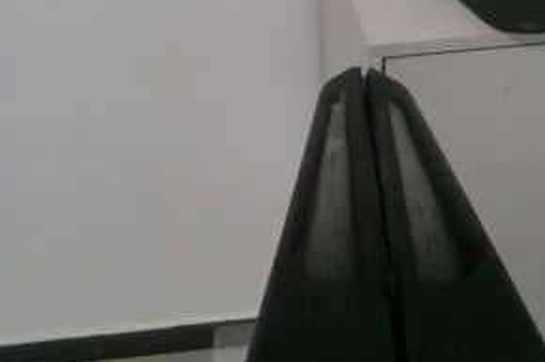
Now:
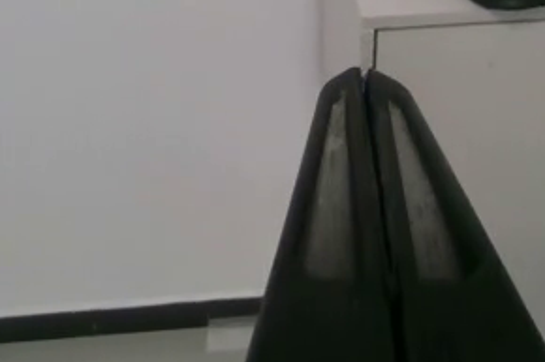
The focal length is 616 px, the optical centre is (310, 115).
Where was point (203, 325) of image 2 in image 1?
[208, 347]
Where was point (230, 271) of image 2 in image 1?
[234, 292]
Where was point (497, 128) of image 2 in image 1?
[514, 155]
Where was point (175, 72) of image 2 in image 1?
[172, 93]
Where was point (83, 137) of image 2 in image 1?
[79, 162]
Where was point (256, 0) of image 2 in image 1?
[254, 18]
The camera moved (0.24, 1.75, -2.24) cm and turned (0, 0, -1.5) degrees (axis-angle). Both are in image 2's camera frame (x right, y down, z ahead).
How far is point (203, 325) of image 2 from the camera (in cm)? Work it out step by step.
Match in image 1: (208, 347)
Lens distortion: small
With the camera's turn undone = (208, 347) rotated by (0, 0, 1.5) degrees = (202, 344)
Parallax in y = 344 - 325 = 19 px
Pixels from centre = 344 - 115 = 229 px
Depth = (focal length · move down - pixels from centre · move ahead) / parallax = (616 · 1.75 - 229 · (-2.24)) / 19 = (1078 - (-512.96)) / 19 = 1590.96 / 19 = 83.7 cm
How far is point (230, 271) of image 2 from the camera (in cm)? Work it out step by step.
Match in image 1: (234, 292)
Lens distortion: small
With the camera's turn undone = (234, 292) rotated by (0, 0, 1.5) degrees = (229, 290)
Parallax in y = 290 - 271 = 19 px
Pixels from centre = 290 - 115 = 175 px
Depth = (focal length · move down - pixels from centre · move ahead) / parallax = (616 · 1.75 - 175 · (-2.24)) / 19 = (1078 - (-392)) / 19 = 1470 / 19 = 77.4 cm
